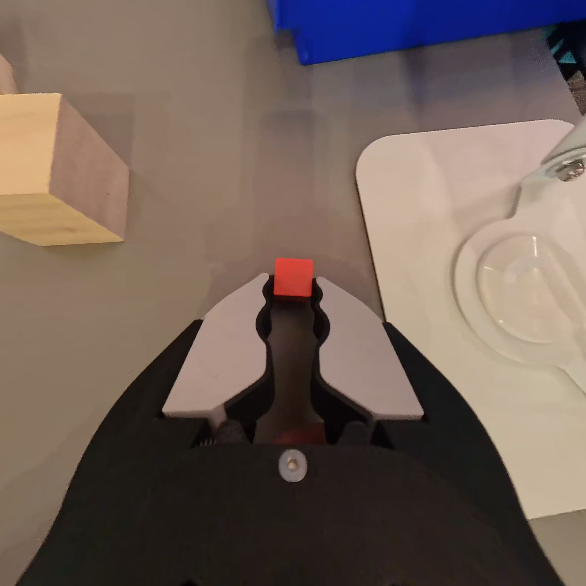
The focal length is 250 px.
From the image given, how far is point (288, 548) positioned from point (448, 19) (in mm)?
284

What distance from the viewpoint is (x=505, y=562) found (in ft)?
0.13

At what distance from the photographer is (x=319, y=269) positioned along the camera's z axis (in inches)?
5.94

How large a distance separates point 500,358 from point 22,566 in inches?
10.42

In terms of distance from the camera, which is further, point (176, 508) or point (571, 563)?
point (571, 563)

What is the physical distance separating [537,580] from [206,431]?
0.219ft

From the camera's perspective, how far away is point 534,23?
0.609 ft

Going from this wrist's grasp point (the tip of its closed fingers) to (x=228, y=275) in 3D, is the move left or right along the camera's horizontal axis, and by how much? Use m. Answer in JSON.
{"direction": "left", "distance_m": 0.040}

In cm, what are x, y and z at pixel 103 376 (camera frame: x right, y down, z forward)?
(-10.4, 4.6, 13.5)

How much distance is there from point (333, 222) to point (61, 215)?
14.3 centimetres

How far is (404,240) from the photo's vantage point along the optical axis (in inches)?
5.98

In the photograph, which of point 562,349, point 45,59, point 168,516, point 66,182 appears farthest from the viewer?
point 45,59

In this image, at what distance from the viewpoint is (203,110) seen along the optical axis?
0.559 ft

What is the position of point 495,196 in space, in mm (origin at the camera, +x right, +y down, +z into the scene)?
(131, -62, 159)

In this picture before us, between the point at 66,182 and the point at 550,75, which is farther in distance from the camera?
the point at 550,75

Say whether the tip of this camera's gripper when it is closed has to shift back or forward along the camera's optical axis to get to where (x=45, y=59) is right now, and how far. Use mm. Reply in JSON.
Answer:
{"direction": "forward", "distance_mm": 30}

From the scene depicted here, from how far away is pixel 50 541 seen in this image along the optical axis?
43 millimetres

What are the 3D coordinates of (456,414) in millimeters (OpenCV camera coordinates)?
(42, 32, 64)

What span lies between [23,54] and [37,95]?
0.13 meters

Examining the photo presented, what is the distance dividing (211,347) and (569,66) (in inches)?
12.88

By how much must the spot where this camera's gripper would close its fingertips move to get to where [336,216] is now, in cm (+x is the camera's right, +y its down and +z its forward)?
(2.8, -4.2, 1.3)

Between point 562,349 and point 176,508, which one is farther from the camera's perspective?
point 562,349

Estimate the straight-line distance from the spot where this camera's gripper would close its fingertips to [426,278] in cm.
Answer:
8.0

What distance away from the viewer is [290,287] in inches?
4.98

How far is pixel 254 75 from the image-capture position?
0.18m

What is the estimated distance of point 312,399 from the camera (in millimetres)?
80

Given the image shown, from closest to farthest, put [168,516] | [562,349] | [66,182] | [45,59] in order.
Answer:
1. [168,516]
2. [66,182]
3. [562,349]
4. [45,59]
